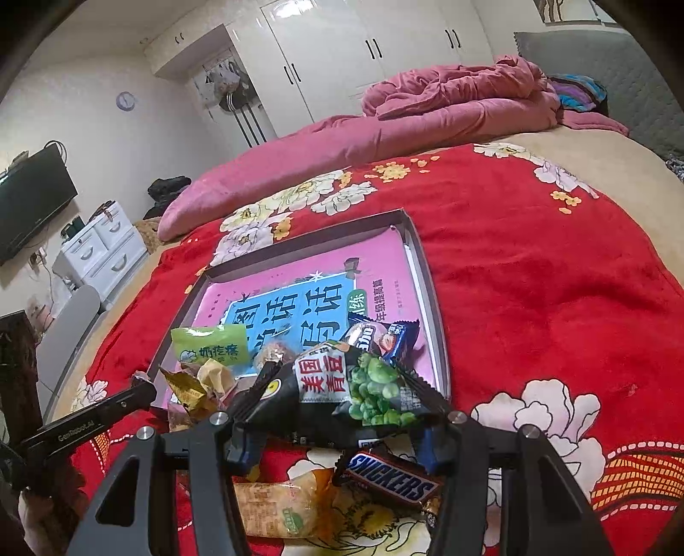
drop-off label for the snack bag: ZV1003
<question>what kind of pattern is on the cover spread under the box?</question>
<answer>big flowers</answer>
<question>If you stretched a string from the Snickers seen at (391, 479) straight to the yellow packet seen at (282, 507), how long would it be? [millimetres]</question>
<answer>65</answer>
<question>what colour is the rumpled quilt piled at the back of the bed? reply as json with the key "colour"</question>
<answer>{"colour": "pink"}</answer>
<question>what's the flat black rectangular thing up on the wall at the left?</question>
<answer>it's a wall-mounted tv.</answer>
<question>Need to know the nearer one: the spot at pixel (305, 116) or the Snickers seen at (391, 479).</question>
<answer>Snickers seen at (391, 479)</answer>
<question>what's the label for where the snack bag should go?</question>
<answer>ZV1003</answer>
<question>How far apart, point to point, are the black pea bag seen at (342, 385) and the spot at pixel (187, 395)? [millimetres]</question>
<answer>92</answer>
